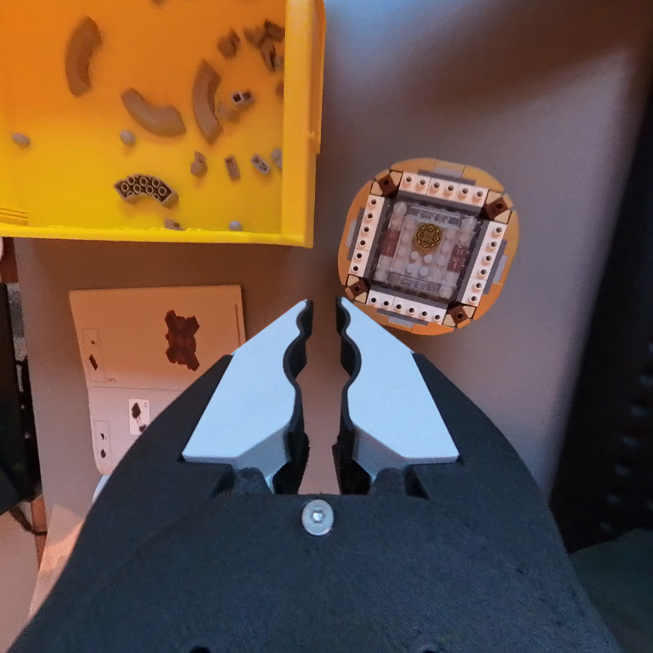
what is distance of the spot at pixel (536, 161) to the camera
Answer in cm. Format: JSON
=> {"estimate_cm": 18.4}
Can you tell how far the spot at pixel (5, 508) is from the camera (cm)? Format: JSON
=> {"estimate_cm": 30.3}
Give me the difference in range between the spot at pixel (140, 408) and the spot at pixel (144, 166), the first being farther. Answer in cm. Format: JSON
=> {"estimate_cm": 4.1}
